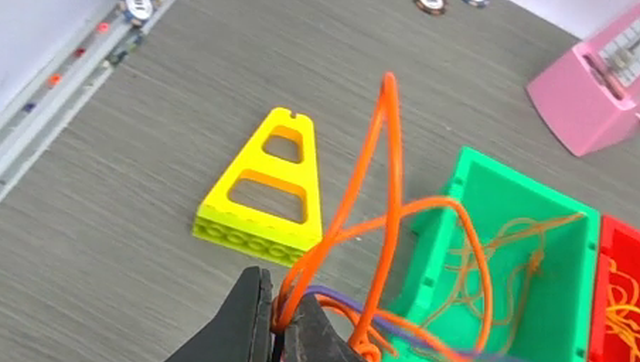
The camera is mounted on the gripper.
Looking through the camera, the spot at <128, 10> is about 55.9 centimetres away.
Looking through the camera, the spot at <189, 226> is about 45.3 centimetres away.
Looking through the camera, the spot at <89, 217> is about 43.3 centimetres away.
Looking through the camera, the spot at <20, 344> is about 37.4 centimetres away.
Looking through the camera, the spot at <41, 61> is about 52.4 centimetres away.
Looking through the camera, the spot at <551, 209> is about 47.5 centimetres away.
